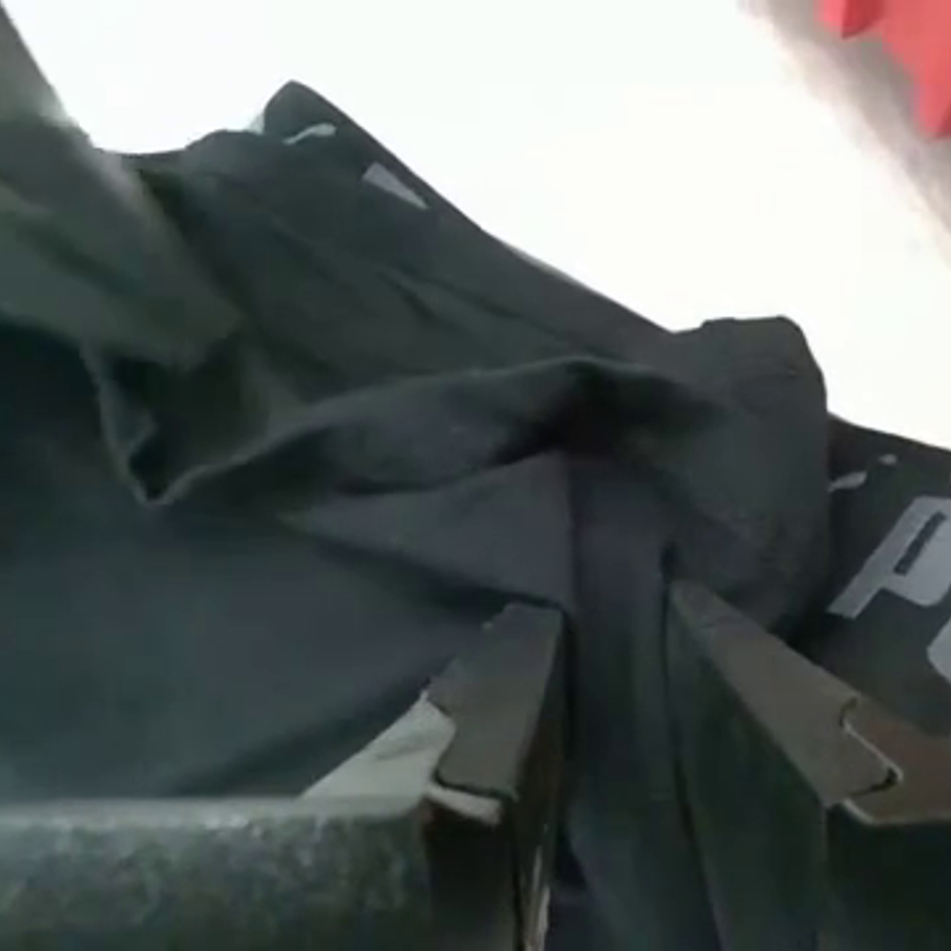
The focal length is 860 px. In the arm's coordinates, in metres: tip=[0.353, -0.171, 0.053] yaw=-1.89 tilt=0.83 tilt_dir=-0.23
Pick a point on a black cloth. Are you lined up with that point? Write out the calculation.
Black cloth: at (619, 595)
Spot straight below the gripper: (611, 636)
Error right in the image ≈ 0.001 m
Error up in the image ≈ 0.006 m
Image right, in the arm's axes = (cos(yaw), sin(yaw)) = (cos(-1.89), sin(-1.89)) = (-0.314, -0.949)
Image up, in the arm's axes = (-sin(yaw), cos(yaw)) = (0.949, -0.314)
Move = error right · image right + error up · image up = 0.001 · (-0.314, -0.949) + 0.006 · (0.949, -0.314) = (0.005, -0.003) m
Goal = tip + move = (0.353, -0.171) + (0.005, -0.003) = (0.358, -0.174) m
Length of the move = √(0.005² + (-0.003)²) = 0.006 m
Lined up (within 0.02 m)? 0.006 < 0.02, so yes
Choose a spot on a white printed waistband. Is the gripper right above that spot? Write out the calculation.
White printed waistband: at (947, 595)
Spot straight below the gripper: (611, 636)
Error right in the image ≈ 0.046 m
Error up in the image ≈ 0.006 m
Image right, in the arm's axes = (cos(yaw), sin(yaw)) = (cos(-1.89), sin(-1.89)) = (-0.314, -0.949)
Image up, in the arm's axes = (-sin(yaw), cos(yaw)) = (0.949, -0.314)
Move = error right · image right + error up · image up = 0.046 · (-0.314, -0.949) + 0.006 · (0.949, -0.314) = (-0.009, -0.046) m
Goal = tip + move = (0.353, -0.171) + (-0.009, -0.046) = (0.344, -0.217) m
Length of the move = √((-0.009)² + (-0.046)²) = 0.047 m
Lined up (within 0.02 m)? 0.047 ≥ 0.02, so no
